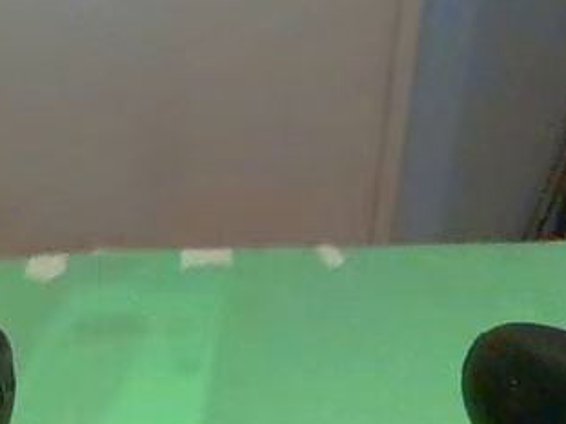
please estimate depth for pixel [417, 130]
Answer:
Its depth is about 1214 mm.
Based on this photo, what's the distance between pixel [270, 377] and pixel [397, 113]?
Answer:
It comes to 745 mm.
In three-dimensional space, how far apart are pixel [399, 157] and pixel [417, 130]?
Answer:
Roughly 50 mm.
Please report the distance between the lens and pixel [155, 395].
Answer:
I'd estimate 478 mm.
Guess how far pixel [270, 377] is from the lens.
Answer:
Close to 504 mm.
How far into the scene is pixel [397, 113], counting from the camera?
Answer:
About 1179 mm.
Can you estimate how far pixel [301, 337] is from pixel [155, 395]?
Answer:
About 126 mm apart.
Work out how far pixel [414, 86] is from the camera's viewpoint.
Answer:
Estimated at 1180 mm.
